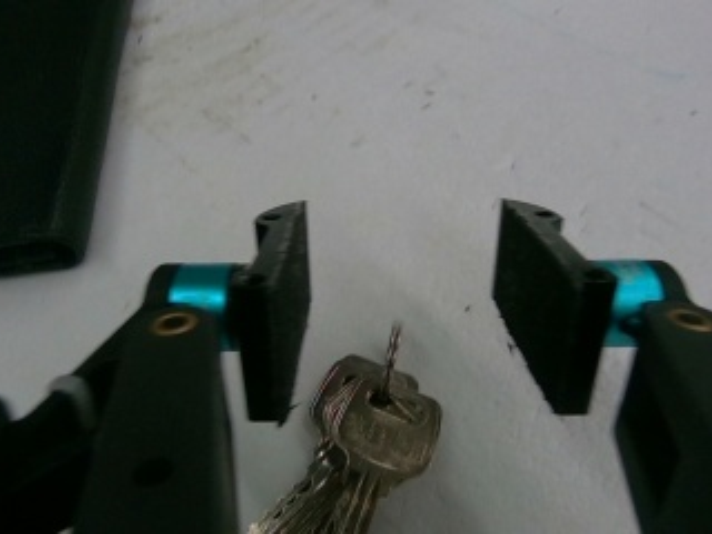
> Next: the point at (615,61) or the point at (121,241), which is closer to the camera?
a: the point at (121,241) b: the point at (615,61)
a
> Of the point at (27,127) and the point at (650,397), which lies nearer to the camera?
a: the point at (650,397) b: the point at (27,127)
a
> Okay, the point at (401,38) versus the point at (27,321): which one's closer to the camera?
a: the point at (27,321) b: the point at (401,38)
a
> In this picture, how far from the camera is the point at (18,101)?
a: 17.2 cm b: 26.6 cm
a
